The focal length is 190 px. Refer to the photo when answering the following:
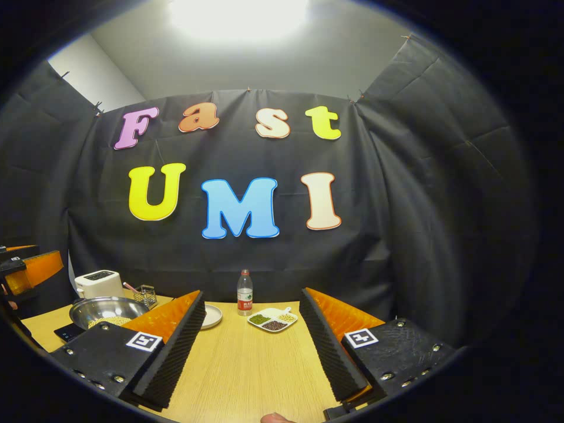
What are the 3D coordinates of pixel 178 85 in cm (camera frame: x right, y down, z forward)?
(-123.0, -190.9, 164.4)

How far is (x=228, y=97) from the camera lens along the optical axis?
0.879 m

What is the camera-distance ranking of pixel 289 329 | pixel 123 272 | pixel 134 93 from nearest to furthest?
pixel 289 329 < pixel 123 272 < pixel 134 93

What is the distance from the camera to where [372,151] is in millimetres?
877

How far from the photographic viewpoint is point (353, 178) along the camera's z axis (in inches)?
35.21

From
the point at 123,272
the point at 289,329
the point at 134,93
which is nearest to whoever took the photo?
the point at 289,329

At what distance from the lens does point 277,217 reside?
850mm

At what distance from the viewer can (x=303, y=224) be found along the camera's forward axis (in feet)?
2.803

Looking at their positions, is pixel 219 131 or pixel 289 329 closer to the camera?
pixel 289 329

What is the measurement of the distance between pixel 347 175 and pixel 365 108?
492 millimetres

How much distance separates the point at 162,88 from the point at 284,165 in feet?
7.569

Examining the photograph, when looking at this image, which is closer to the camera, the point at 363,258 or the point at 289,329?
the point at 289,329

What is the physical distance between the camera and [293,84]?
1890 mm

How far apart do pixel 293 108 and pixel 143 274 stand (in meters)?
1.304

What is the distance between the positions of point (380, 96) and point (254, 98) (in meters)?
0.696

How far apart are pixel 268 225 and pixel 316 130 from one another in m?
0.627

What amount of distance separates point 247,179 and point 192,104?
25.26 inches

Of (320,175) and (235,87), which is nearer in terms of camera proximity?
(320,175)

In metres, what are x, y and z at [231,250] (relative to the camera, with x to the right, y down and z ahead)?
(-0.225, 0.201, 0.810)

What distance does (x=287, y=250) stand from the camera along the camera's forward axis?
0.833 meters

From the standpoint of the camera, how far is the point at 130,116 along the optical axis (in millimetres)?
772

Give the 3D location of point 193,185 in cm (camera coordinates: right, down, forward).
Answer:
(-41.2, -14.4, 81.1)

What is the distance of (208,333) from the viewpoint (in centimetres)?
48.5
